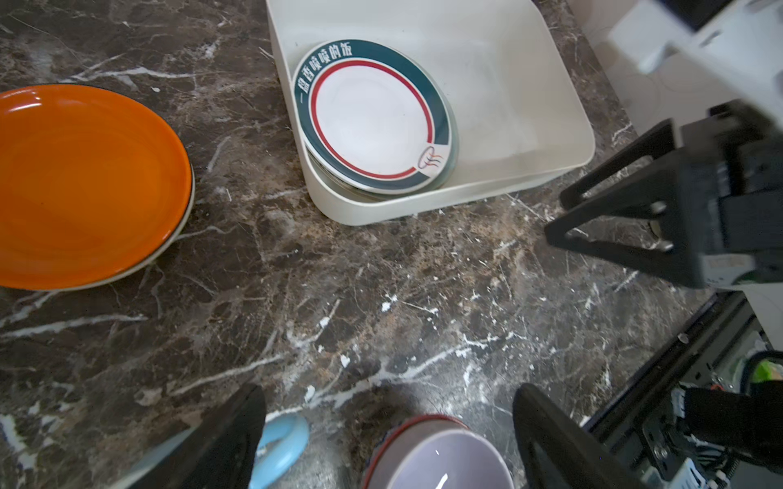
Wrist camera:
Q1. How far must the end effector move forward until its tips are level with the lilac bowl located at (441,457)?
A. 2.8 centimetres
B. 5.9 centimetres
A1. B

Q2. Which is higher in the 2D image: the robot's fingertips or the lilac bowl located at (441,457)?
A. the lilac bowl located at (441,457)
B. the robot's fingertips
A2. B

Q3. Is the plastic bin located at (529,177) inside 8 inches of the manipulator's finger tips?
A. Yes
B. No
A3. B

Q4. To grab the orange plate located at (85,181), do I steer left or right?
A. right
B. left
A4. B

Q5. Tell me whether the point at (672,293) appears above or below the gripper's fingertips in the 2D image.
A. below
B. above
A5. B

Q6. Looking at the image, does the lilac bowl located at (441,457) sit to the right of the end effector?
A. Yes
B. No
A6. A

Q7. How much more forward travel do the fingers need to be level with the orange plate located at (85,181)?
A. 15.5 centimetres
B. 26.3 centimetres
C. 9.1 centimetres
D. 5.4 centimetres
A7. A

